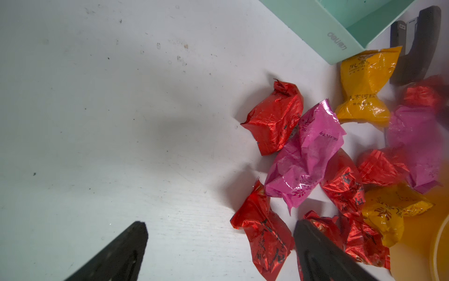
<question>Report the 3D vector pointing from the gripper's fingertips to the red packet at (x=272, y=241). Axes: x right, y down, z forward. Units: cm.</question>
<answer>(4.8, 4.3, 5.7)</answer>
